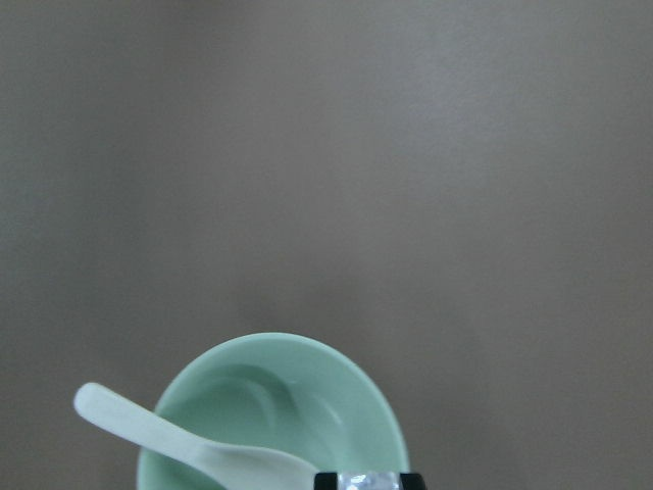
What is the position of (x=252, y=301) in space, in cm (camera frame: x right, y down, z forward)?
(-5.0, 3.8, 31.1)

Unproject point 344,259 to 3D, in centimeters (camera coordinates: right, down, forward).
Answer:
(1.1, 1.1, 31.2)

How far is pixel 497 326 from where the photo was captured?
0.289 metres

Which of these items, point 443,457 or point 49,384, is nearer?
point 443,457

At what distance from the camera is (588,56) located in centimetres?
33.2

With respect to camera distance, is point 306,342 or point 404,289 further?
point 404,289

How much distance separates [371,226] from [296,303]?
72 millimetres

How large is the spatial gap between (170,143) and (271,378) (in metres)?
0.191

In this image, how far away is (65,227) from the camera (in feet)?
1.122

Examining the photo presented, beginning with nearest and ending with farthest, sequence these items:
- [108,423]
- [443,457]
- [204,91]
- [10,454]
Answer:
[108,423]
[443,457]
[10,454]
[204,91]

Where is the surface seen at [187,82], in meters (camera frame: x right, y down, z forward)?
(-0.109, -0.125, 0.365)

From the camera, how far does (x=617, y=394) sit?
10.66 inches

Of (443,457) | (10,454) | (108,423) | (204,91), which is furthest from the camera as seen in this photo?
(204,91)

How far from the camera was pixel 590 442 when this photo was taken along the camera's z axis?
10.45 inches

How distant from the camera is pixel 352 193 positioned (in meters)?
0.324

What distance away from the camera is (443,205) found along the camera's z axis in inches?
12.36

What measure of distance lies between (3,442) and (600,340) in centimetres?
38.0

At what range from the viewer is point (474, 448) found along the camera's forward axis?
0.890 feet

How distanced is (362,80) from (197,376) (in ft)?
0.769

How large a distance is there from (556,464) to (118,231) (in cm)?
31.6

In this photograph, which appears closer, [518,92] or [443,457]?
[443,457]

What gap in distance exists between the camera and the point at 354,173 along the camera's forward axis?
0.328 m

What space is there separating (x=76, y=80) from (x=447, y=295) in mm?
332
